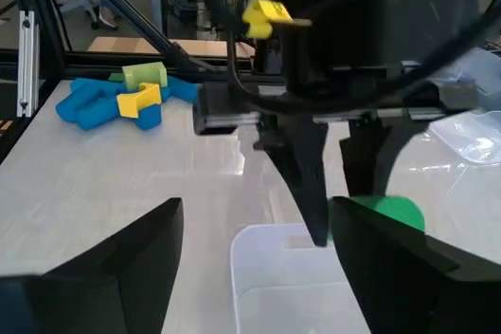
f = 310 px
Input: Suppose a hand presses on the camera-view right side of the yellow block at [134, 102] and shoves it sideways; will the yellow block at [134, 102] go toward the gripper or away from the gripper?
Output: Away from the gripper
Input: Is the green block at [146, 72] closer to the right or left edge of the photo?
Output: Left
